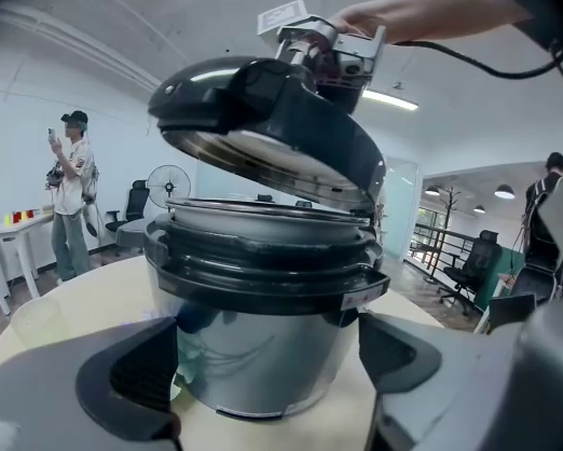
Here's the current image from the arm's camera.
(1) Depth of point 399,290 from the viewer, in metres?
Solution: 2.287 m
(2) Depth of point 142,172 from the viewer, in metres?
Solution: 2.557 m
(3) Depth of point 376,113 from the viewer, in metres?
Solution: 3.333 m
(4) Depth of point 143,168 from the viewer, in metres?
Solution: 2.567 m
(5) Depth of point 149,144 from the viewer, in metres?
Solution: 2.575 m
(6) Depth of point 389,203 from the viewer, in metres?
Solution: 3.677 m
